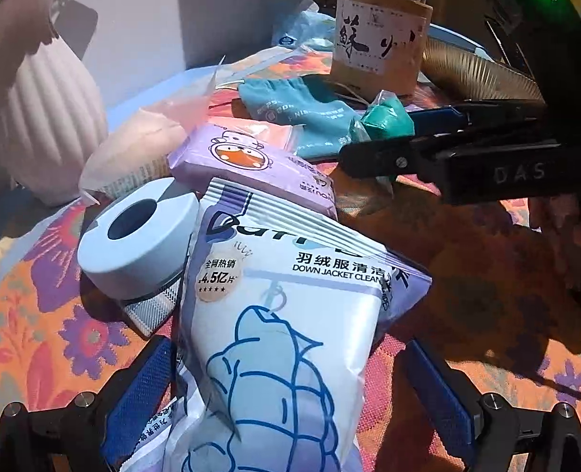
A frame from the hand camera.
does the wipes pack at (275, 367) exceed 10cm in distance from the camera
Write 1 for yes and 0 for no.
0
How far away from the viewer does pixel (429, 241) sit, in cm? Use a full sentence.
From the viewpoint of this photo, pixel (429, 241) is 15.1cm away.
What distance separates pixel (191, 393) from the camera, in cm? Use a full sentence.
The camera is separated from pixel (191, 393) by 8.1cm.
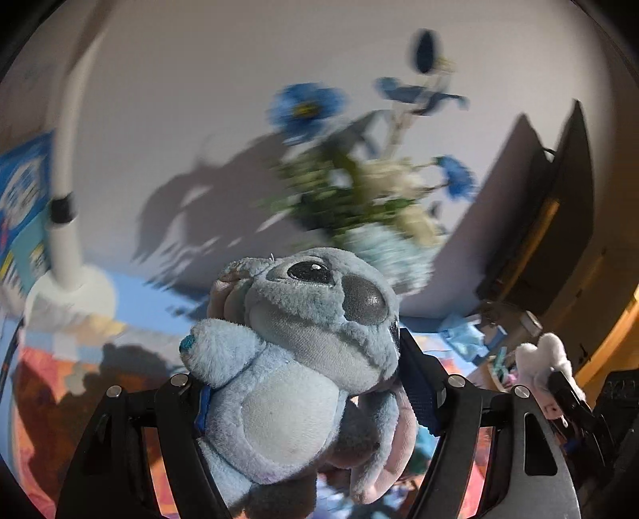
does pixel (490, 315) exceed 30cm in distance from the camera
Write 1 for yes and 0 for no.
1
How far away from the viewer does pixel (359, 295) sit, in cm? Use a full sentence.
From the viewpoint of this photo, pixel (359, 295) is 9.1cm away.
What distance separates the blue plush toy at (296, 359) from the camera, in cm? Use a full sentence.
The camera is separated from the blue plush toy at (296, 359) by 8.1cm.
